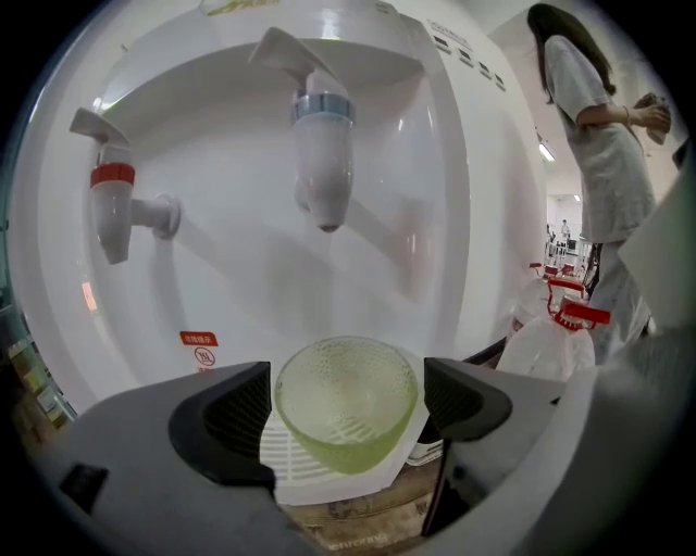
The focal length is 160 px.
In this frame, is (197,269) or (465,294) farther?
(465,294)

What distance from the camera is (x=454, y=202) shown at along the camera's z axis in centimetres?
38.6

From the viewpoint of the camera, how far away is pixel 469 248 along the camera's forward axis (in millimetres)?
451

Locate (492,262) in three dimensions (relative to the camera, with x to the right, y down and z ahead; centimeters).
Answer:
(53.5, -6.2, 49.1)

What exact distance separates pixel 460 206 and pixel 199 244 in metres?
0.57

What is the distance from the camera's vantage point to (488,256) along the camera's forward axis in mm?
482

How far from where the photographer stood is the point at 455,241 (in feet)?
1.38

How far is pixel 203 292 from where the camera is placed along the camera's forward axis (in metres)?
0.09

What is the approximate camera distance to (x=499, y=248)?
48.9cm

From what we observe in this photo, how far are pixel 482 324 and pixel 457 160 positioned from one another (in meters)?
0.61

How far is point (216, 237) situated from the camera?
0.08m

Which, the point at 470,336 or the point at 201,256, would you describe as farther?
the point at 470,336

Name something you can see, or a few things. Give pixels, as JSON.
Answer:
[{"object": "tray", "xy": [286, 457]}, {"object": "red label", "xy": [198, 345]}, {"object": "cup", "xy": [346, 402]}, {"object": "person", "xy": [593, 151]}, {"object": "dispenser", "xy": [251, 251]}]

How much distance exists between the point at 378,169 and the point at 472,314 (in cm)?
65.2

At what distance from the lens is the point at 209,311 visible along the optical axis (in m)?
0.09

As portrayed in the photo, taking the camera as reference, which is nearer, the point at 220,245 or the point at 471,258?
the point at 220,245

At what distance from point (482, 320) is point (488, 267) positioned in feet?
0.73

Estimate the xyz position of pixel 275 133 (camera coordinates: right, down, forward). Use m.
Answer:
(-0.042, -0.085, 0.071)
